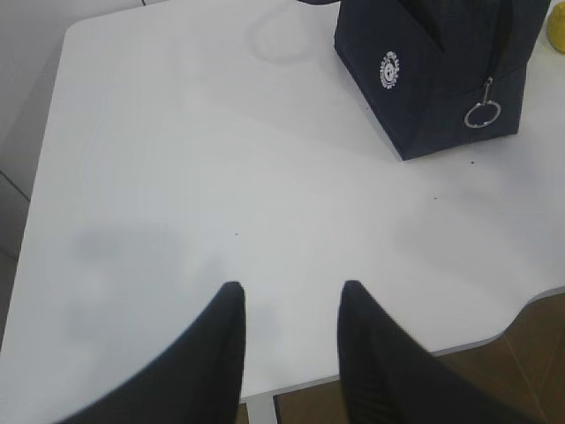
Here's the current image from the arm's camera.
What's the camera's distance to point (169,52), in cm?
Roughly 61.9 cm from the viewpoint.
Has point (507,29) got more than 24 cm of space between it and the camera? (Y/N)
Y
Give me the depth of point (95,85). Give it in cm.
Depth: 59.5 cm.
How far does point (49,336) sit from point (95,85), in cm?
Just about 34.9 cm.
